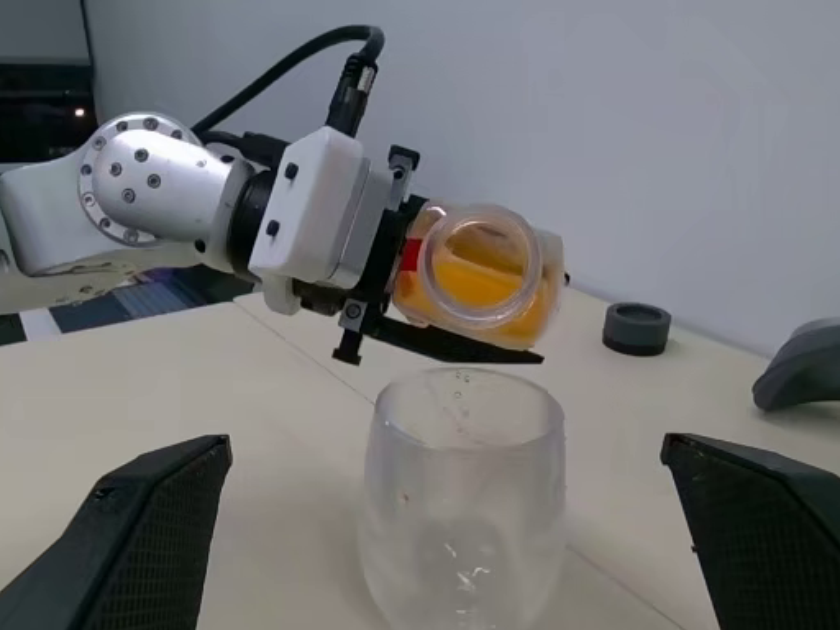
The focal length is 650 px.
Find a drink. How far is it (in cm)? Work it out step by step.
Pixel: (476, 283)
Endpoints: (404, 249), (558, 294)
Size in the image = √((558 − 404)² + (294 − 249)²) = 160 px
Real size ≈ 5.8 cm
Depth = focal length × real size ÷ size in the image = 650 × 5.8 ÷ 160 = 23.6 cm
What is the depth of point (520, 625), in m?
0.218
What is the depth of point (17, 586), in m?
0.063
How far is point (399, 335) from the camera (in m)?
0.269
